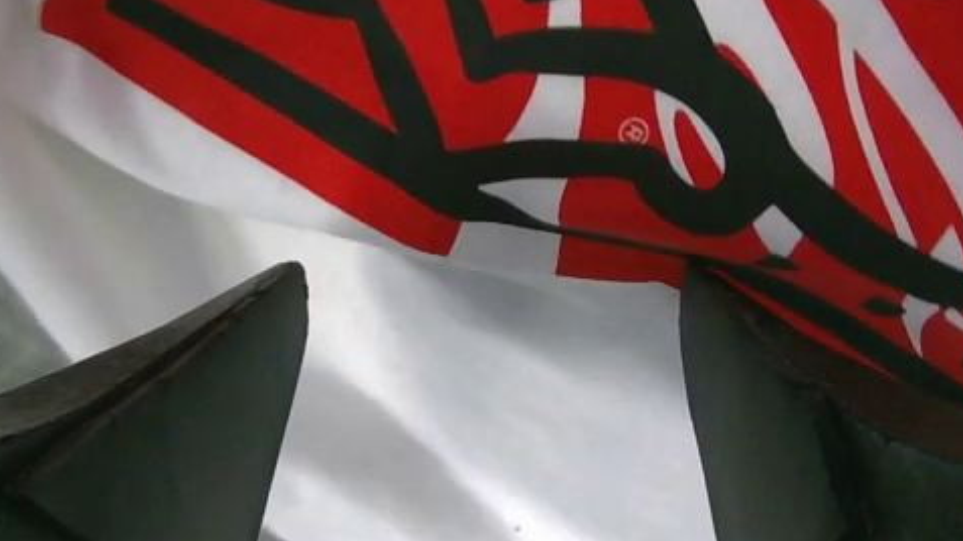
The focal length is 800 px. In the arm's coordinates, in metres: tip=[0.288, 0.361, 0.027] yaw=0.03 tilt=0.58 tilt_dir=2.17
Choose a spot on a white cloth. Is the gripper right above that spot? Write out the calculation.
White cloth: at (491, 463)
Spot straight below the gripper: (496, 276)
Error right in the image ≈ -0.006 m
Error up in the image ≈ -0.056 m
Image right, in the arm's axes = (cos(yaw), sin(yaw)) = (cos(0.03), sin(0.03)) = (1.000, 0.030)
Image up, in the arm's axes = (-sin(yaw), cos(yaw)) = (-0.030, 1.000)
Move = error right × image right + error up × image up = -0.006 × (1.000, 0.030) + (-0.056) × (-0.030, 1.000) = (-0.004, -0.056) m
New position = tip + move = (0.288, 0.361) + (-0.004, -0.056) = (0.284, 0.305) m
Distance to move = √((-0.004)² + (-0.056)²) = 0.056 m
Lined up (within 0.02 m)? 0.056 ≥ 0.02, so no
